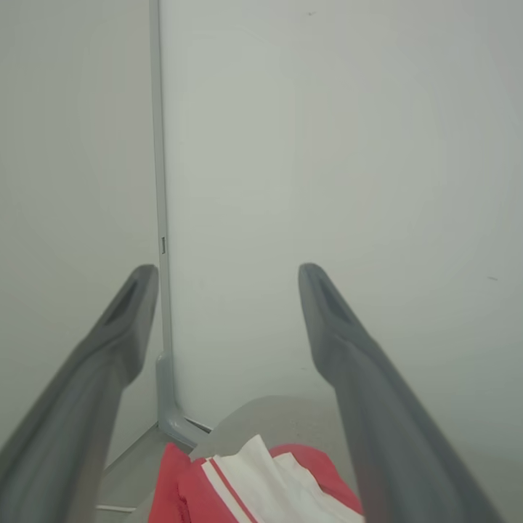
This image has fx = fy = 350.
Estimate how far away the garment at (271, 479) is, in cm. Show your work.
Actual span: about 15.9 cm
Endpoints: (157, 479), (341, 479)
Span in the image = 341 - 157 = 184 px
Distance from the camera = focal length * actual span / span in the image = 350 * 15.9 / 184 = 30.2 cm
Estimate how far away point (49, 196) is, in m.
0.565
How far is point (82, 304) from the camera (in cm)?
64.1
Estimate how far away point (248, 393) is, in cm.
77.3
